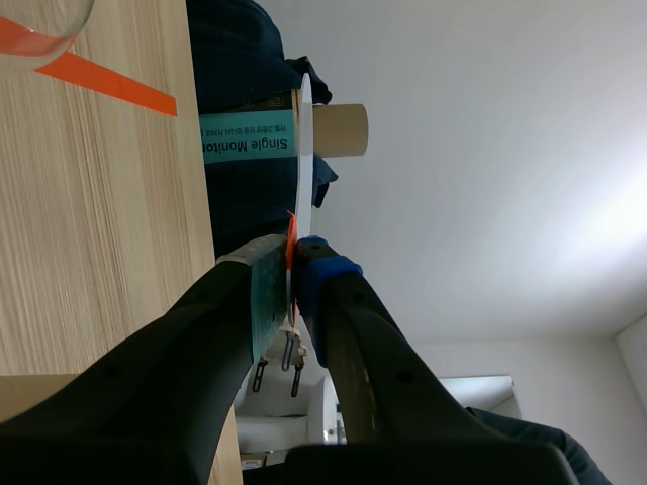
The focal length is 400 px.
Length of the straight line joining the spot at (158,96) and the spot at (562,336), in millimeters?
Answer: 2563 mm
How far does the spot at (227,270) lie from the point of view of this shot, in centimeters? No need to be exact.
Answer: 10 cm
